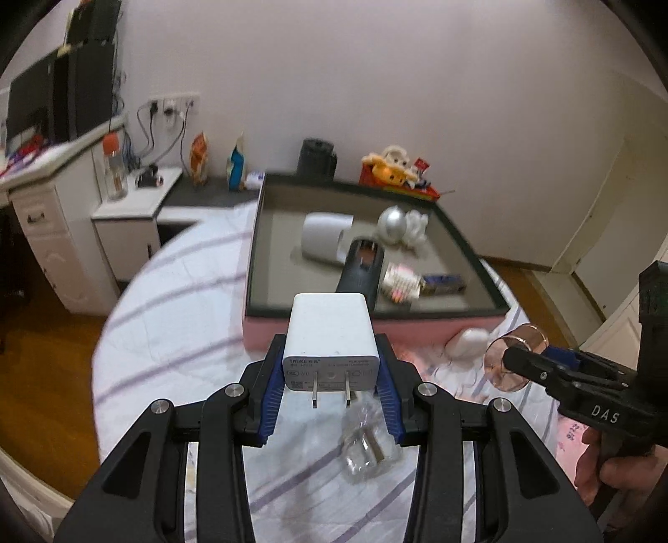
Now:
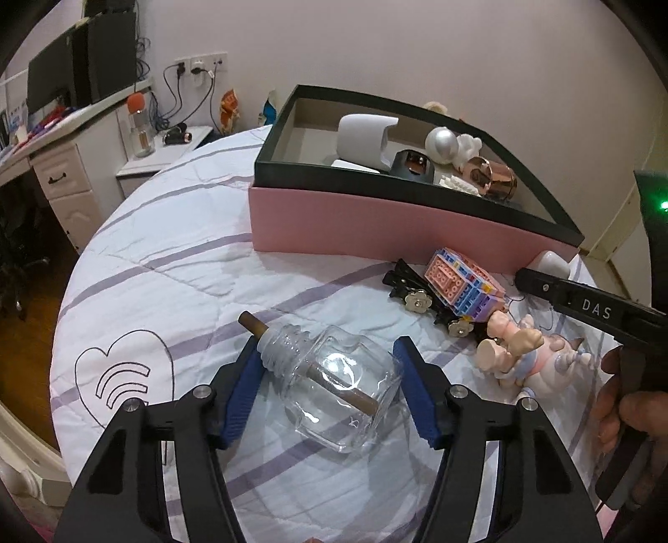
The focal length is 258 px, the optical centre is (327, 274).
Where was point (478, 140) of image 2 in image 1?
[425, 218]
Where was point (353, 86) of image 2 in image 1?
[317, 131]
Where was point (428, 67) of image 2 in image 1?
[390, 110]
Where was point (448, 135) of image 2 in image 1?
[397, 216]
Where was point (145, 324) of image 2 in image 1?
hidden
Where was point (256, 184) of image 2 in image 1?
[246, 314]
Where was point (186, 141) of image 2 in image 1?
[158, 185]
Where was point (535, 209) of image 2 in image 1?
[471, 280]
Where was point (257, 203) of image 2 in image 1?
[247, 327]
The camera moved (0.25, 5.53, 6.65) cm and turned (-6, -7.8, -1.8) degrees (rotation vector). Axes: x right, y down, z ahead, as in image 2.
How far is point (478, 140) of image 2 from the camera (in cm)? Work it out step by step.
Same point in image 1: (425, 218)
Lens distortion: too large to triangulate
Depth ~ 24.2 cm
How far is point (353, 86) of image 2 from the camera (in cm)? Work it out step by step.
Same point in image 1: (317, 131)
Lens distortion: too large to triangulate
Depth ~ 85.2 cm
